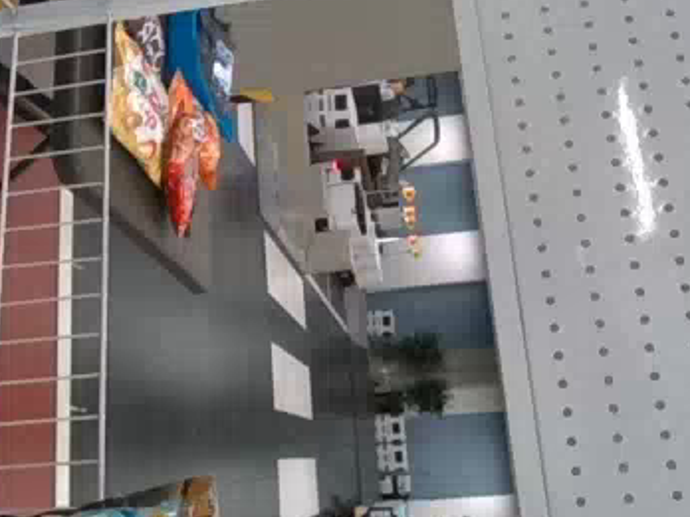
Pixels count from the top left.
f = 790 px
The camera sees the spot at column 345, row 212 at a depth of 7.835 metres.
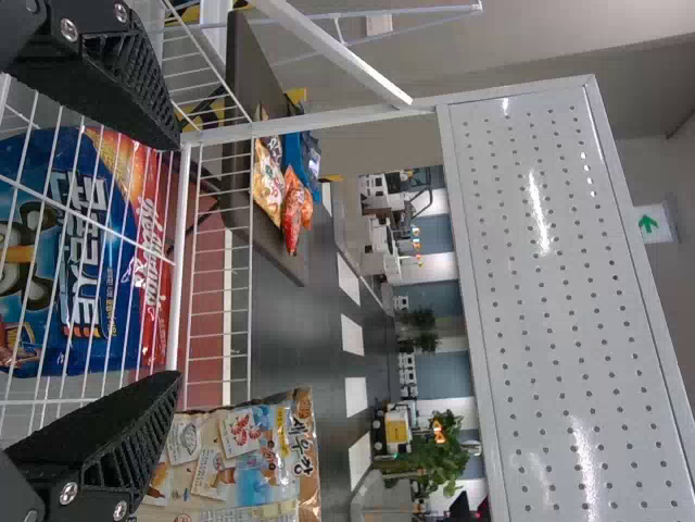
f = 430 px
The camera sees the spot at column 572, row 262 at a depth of 0.451 metres.
